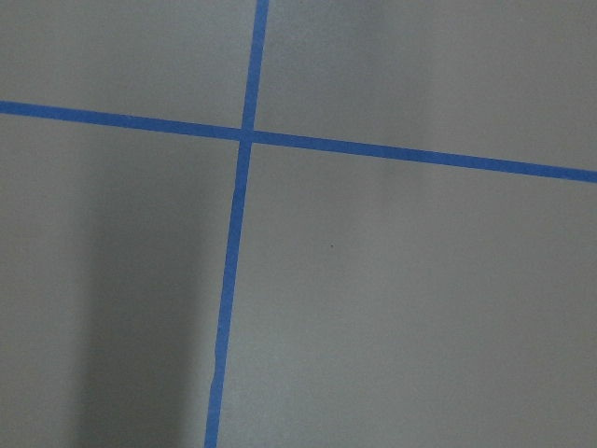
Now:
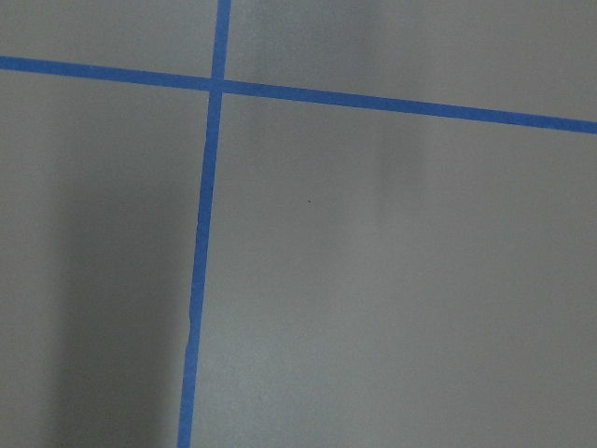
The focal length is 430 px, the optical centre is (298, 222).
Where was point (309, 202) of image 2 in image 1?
[331, 247]
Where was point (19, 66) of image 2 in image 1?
[60, 115]
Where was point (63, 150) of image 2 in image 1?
[100, 195]
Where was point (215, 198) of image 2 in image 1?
[243, 242]
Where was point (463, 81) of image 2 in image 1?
[481, 134]
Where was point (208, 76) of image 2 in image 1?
[238, 126]
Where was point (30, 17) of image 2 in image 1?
[72, 69]
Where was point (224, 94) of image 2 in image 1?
[253, 144]
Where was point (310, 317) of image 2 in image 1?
[330, 359]
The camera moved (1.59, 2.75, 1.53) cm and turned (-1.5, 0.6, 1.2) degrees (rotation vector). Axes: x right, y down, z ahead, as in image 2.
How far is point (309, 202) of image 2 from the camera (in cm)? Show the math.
In image 1: (331, 247)
Lens distortion: small
With the camera's turn undone = (331, 247) rotated by (1.5, -0.6, -1.2) degrees = (327, 235)
Disparity in y = 235 - 202 = 33 px
Pixels from centre = 235 - 222 = 13 px
Depth = (focal length * move down - pixels from centre * move ahead) / disparity = (430 * 2.75 - 13 * 1.53) / 33 = (1182.5 - 19.89) / 33 = 1162.61 / 33 = 35.2 cm
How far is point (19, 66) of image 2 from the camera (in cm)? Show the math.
In image 1: (60, 115)
Lens distortion: small
With the camera's turn undone = (60, 115) rotated by (1.5, -0.6, -1.2) degrees = (50, 107)
Disparity in y = 107 - 66 = 41 px
Pixels from centre = 107 - 222 = -115 px
Depth = (focal length * move down - pixels from centre * move ahead) / disparity = (430 * 2.75 - (-115) * 1.53) / 41 = (1182.5 - (-175.95)) / 41 = 1358.45 / 41 = 33.1 cm
